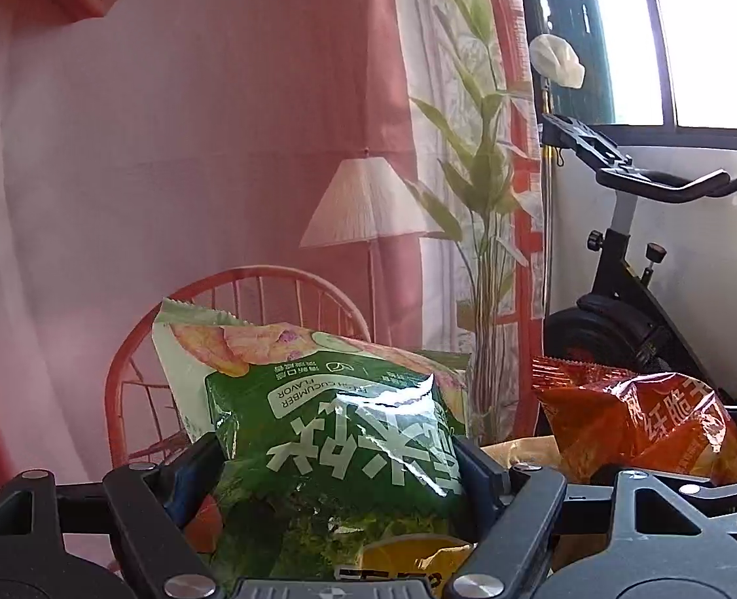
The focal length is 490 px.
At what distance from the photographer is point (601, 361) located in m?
1.18

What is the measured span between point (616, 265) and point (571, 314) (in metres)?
0.19

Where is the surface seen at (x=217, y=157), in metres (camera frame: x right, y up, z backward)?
(-0.177, 0.171, -0.547)

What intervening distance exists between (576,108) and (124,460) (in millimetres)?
1672

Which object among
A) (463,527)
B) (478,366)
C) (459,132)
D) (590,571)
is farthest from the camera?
(478,366)

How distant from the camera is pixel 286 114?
0.60 m

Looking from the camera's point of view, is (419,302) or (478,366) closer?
(419,302)

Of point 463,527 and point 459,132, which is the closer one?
point 463,527

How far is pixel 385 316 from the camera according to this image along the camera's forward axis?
2.475 feet

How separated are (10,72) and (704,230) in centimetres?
150.7

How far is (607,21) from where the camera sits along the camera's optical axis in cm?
134.8

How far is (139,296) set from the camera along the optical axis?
1.674ft

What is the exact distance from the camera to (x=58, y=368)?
456 mm

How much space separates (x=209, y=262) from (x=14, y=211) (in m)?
0.24

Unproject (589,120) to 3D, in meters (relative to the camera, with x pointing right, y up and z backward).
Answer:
(0.773, 0.625, -1.501)

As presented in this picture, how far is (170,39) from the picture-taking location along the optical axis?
482 millimetres

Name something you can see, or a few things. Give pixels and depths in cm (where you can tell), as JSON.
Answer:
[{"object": "exercise bike", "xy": [643, 290], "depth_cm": 108.6}, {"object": "puffy green snack bag", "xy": [335, 408]}, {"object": "chair", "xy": [245, 303], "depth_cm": 59.8}]

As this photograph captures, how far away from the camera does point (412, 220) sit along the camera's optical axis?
29.97 inches
